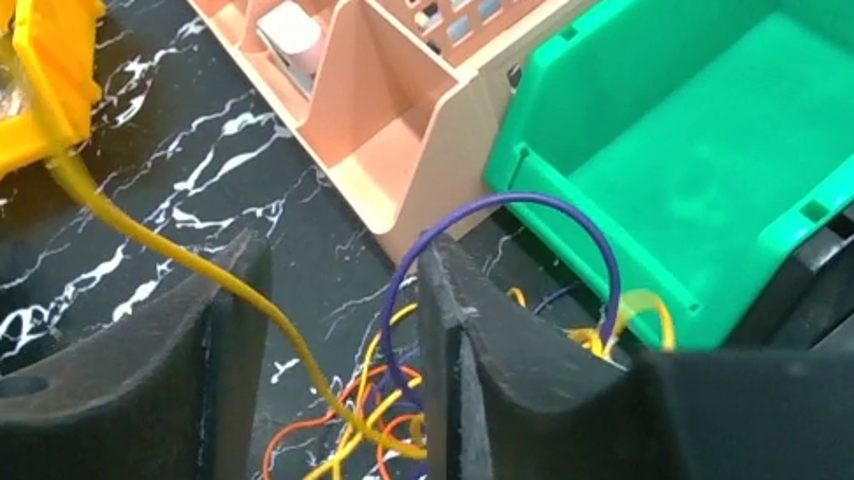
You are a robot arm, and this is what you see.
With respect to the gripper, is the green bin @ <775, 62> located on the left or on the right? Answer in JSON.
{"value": "right"}
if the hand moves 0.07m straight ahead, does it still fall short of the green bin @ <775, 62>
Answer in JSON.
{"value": true}
